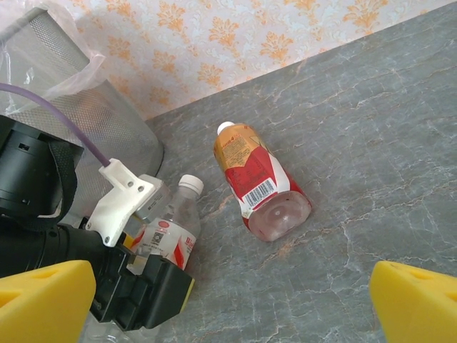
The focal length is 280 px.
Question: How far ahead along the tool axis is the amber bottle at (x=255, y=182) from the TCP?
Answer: approx. 169 mm

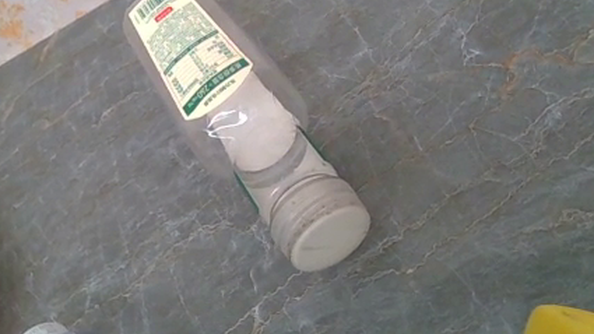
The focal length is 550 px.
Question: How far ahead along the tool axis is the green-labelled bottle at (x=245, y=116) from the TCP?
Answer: approx. 164 mm

